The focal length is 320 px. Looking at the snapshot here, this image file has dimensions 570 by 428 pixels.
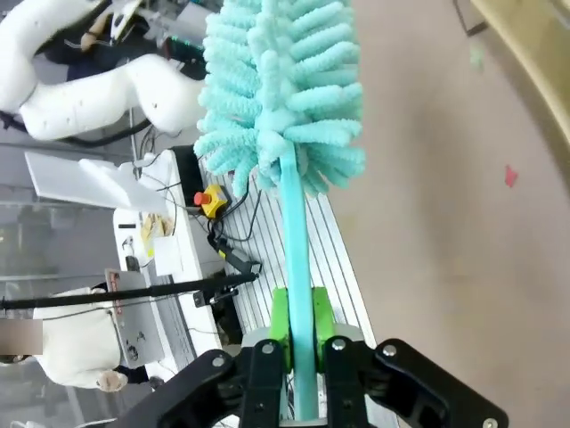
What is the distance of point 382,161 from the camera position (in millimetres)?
526

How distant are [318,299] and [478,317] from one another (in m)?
0.413

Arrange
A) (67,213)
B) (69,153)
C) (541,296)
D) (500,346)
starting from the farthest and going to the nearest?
(69,153) → (67,213) → (500,346) → (541,296)

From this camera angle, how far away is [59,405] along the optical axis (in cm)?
178.7

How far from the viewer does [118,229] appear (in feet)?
4.311

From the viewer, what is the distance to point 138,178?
3.475 feet

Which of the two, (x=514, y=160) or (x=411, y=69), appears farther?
(x=411, y=69)

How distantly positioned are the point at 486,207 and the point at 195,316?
827mm

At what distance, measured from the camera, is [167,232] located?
3.280ft

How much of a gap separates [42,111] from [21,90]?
64mm

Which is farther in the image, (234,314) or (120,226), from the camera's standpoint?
(120,226)

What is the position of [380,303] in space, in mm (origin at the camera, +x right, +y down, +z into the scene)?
(165, 142, 525)

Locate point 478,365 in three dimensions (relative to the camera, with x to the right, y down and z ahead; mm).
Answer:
(306, 226, 406)

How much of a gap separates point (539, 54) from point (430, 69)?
0.814 feet

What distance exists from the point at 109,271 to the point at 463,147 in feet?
3.500

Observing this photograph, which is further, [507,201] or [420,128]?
[420,128]

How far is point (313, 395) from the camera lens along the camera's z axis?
0.118 meters

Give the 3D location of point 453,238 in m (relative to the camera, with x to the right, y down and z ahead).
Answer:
(0.260, 0.026, 0.447)

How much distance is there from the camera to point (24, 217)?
211.5cm

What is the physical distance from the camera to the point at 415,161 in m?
0.488

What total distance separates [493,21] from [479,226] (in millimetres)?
290

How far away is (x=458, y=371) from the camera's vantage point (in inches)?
16.81

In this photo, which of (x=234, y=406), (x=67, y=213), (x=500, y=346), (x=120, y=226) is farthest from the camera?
(x=67, y=213)
